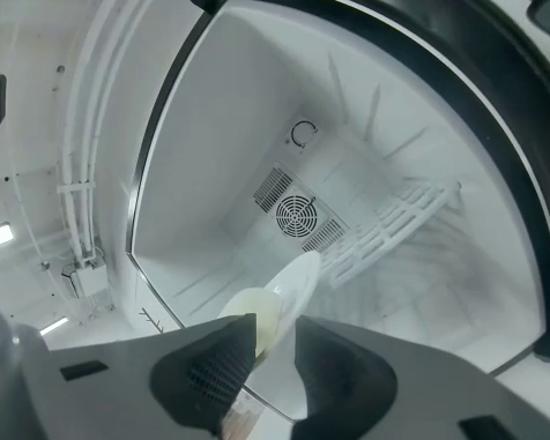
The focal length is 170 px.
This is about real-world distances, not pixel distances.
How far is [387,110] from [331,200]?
0.650 ft

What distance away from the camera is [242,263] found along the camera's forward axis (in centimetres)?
39.4

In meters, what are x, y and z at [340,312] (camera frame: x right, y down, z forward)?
(0.142, 0.200, 0.335)

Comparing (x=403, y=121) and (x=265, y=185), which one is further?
(x=265, y=185)

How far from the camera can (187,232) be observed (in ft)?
1.10

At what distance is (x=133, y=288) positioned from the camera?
7.063 ft

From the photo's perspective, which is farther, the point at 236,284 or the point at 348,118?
the point at 236,284

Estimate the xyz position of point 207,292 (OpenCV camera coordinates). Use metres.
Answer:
(-0.125, 0.133, 0.293)

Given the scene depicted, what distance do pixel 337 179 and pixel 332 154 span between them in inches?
1.74

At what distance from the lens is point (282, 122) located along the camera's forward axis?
285 mm

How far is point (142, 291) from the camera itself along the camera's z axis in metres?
1.99

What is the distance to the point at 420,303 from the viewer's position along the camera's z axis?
212 millimetres

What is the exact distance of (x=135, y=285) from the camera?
2069 mm

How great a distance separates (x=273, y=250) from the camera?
1.224 ft

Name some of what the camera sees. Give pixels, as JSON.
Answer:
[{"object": "plate", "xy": [290, 278]}]

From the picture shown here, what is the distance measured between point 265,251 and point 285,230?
79 millimetres

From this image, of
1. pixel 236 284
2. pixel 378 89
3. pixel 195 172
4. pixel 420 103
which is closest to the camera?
pixel 420 103

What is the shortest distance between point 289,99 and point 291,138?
0.225 ft
